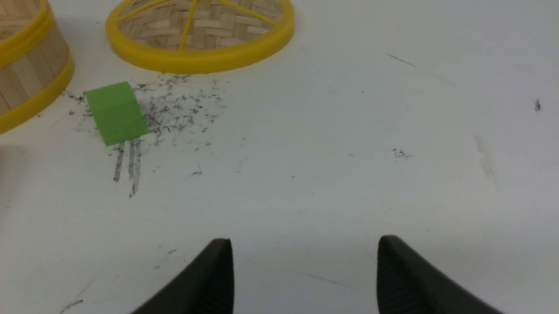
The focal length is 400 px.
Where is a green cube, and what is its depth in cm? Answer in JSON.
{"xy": [115, 113], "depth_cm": 31.5}
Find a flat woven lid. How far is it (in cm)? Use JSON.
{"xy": [201, 31], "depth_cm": 42.2}
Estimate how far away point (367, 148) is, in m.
0.322
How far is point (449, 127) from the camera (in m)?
0.341
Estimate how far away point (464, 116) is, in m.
0.352
